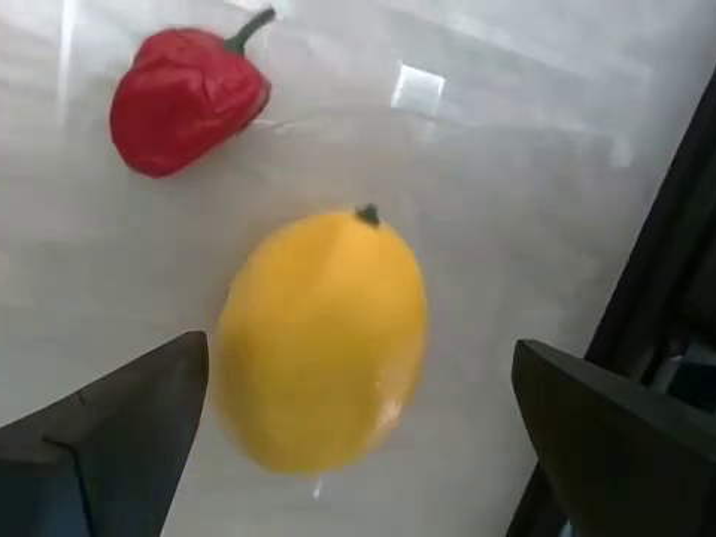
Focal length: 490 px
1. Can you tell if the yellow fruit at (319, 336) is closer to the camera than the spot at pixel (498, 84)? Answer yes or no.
yes
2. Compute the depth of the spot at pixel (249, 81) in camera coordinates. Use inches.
The depth is 3.9 in.
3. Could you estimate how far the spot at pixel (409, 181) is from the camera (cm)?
It's 13.9 cm away.
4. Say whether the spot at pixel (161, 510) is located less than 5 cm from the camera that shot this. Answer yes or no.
no
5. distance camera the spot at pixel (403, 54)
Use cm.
Depth: 12.7 cm.
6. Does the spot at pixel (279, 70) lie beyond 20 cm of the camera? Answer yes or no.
no
